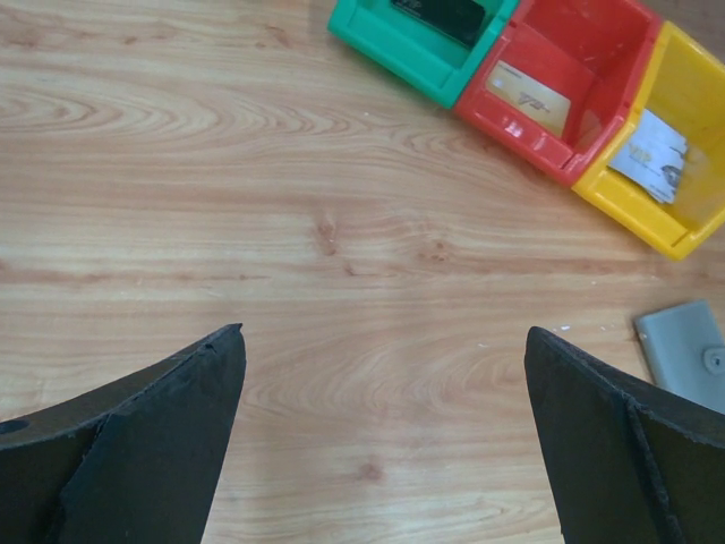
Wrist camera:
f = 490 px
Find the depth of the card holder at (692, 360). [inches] 15.6 inches
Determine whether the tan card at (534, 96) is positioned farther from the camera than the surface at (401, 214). yes
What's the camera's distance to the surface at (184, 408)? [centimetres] 10.5 centimetres
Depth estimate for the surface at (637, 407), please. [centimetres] 8.4 centimetres
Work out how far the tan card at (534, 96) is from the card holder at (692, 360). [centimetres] 27.4 centimetres
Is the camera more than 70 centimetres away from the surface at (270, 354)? no
